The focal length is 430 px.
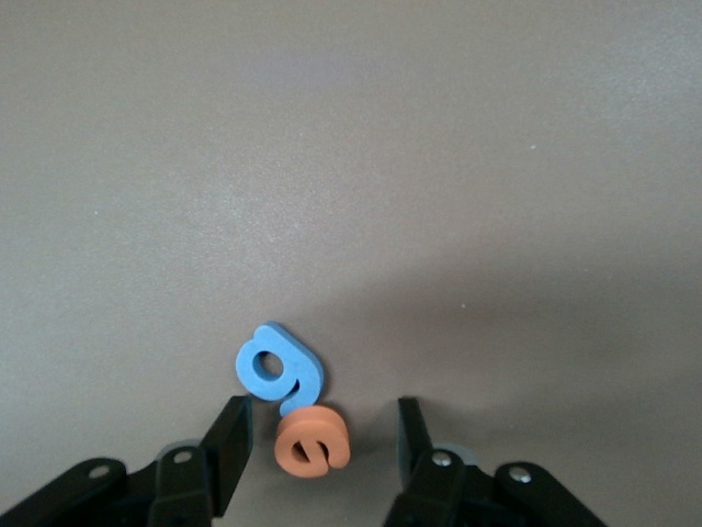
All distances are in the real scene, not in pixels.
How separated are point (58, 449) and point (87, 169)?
112mm

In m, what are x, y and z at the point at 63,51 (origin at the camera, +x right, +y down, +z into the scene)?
(-0.116, -0.085, 0.168)

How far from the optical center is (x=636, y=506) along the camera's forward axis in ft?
0.486

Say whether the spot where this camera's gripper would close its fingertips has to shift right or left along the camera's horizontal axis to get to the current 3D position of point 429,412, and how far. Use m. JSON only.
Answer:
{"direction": "right", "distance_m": 0.038}

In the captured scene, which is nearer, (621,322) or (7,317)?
(621,322)

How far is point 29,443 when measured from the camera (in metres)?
0.169

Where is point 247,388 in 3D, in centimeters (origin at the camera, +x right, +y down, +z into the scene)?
(-3.8, 4.4, 15.2)

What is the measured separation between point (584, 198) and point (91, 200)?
7.32 inches

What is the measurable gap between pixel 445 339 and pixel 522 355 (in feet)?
0.091

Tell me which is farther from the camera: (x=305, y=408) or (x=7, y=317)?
(x=7, y=317)

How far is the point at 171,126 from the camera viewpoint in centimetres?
16.3

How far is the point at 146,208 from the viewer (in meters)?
0.164

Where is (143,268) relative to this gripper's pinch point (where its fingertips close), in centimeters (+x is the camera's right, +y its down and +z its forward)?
(-7.1, -5.8, 0.0)

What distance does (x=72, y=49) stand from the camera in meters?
0.167

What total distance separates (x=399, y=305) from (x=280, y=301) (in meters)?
0.044

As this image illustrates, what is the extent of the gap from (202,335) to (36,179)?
0.093m

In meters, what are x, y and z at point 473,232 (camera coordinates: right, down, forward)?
(0.043, -0.012, 0.153)

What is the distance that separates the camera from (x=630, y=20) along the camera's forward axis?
0.484ft

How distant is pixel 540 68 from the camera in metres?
0.151

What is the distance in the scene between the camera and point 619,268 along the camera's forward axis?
0.487ft

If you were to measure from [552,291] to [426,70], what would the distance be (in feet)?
0.301

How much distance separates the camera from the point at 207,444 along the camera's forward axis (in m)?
0.123

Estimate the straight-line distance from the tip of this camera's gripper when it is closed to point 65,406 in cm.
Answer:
10.4

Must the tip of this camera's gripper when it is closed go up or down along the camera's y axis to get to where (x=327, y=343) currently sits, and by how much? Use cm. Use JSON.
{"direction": "up", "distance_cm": 3.1}
